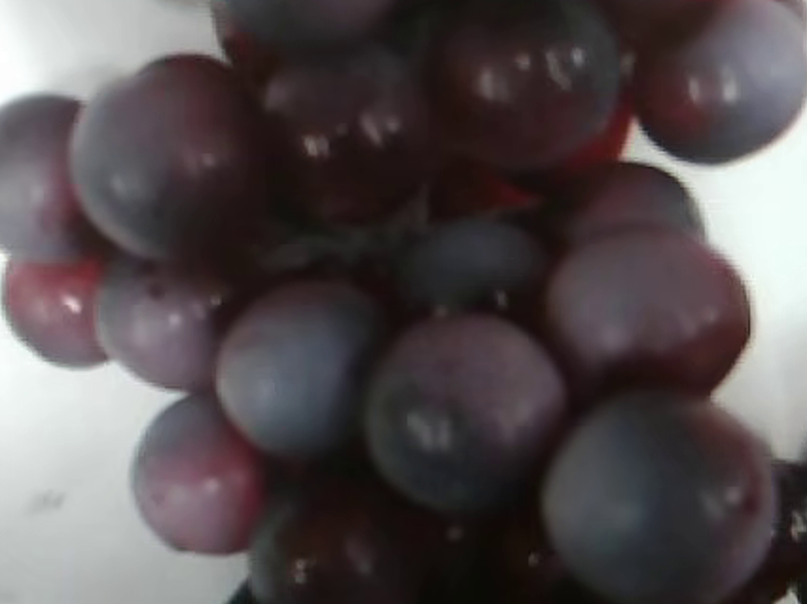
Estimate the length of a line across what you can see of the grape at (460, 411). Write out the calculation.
Physical span: about 1.7 cm
Opposite edges: (386, 356), (533, 466)
Span in pixels = sqrt((533 - 386)^2 + (466 - 356)^2) = 184 px
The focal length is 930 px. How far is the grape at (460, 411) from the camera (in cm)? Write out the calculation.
Distance = focal length * physical span / span in pixels = 930 * 1.7 / 184 = 8.6 cm
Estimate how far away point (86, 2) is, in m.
0.119
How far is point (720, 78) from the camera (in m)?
0.096
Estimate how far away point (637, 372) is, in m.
0.085
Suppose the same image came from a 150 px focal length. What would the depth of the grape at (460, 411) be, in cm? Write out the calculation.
Distance = focal length * physical span / span in pixels = 150 * 1.7 / 184 = 1.4 cm
